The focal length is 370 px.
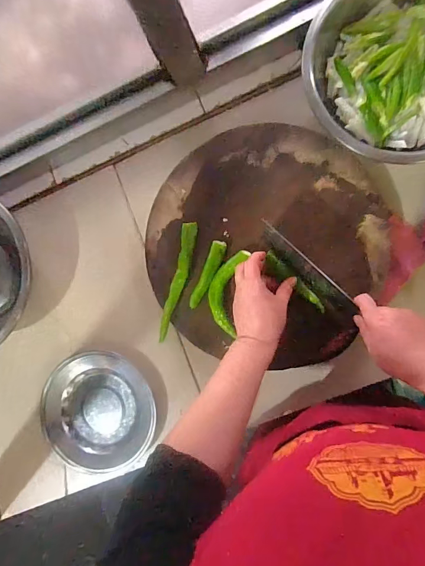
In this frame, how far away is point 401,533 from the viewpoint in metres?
0.22

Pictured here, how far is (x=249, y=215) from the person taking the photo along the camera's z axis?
0.58 metres

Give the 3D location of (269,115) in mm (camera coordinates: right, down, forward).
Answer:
(100, -280, 620)

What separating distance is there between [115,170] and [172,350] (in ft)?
1.07

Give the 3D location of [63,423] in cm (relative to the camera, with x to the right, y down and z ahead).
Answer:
(-25.0, 24.2, 66.6)

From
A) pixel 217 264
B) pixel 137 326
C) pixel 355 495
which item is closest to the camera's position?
pixel 355 495

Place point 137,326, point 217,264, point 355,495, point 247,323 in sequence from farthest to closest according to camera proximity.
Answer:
point 137,326, point 217,264, point 247,323, point 355,495

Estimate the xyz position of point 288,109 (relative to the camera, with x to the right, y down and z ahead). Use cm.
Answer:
(12.8, -28.6, 60.7)

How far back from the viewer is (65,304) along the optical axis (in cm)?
69.9

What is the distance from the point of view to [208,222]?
1.951 feet

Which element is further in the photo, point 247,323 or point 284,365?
point 284,365

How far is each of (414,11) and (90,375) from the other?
76.8 cm

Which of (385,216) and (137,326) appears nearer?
(385,216)

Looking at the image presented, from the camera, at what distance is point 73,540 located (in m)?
0.81

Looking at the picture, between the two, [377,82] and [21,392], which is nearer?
[377,82]

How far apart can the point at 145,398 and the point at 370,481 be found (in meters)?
0.45

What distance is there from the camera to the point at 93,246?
69.3cm

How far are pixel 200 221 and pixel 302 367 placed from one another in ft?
0.95

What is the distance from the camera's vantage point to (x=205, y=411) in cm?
40.6

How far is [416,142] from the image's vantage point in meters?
0.53

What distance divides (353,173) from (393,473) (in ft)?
1.35

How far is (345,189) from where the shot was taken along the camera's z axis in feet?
1.76

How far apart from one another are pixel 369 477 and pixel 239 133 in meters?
0.51
